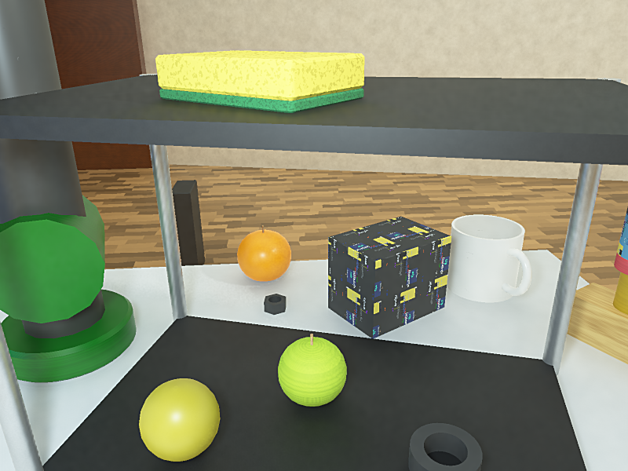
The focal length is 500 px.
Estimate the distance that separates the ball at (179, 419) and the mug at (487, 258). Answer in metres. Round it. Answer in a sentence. That's roughly 0.41 m.
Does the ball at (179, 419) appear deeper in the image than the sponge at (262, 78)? yes
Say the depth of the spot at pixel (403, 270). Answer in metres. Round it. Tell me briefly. Roughly 0.55 m.
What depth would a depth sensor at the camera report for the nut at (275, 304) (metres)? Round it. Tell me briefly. Somewhere near 0.61 m.
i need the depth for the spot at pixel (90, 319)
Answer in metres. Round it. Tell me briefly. 0.53 m or so.
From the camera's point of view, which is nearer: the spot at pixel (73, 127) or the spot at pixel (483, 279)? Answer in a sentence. The spot at pixel (73, 127) is closer to the camera.
